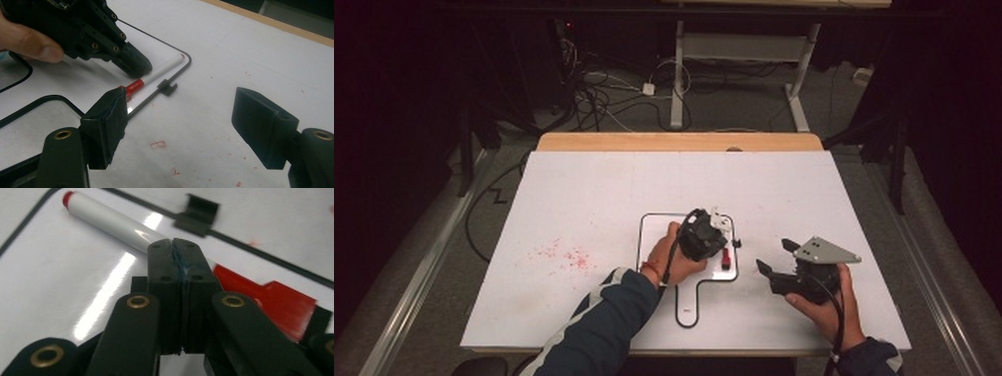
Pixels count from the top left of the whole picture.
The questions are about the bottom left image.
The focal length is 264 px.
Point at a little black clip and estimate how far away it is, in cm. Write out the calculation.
Position in the image: (197, 214)
Edges: (184, 210), (213, 222)
Apparent size = √((213 − 184)² + (222 − 210)²) = 31 px
Real size ≈ 1.5 cm
Distance = focal length × real size ÷ apparent size = 264 × 1.5 ÷ 31 = 12.8 cm
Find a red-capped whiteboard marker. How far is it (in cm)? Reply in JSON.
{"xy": [109, 224], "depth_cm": 12.0}
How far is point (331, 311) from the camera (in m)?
0.10
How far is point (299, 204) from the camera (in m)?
0.13
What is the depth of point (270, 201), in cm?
13.0
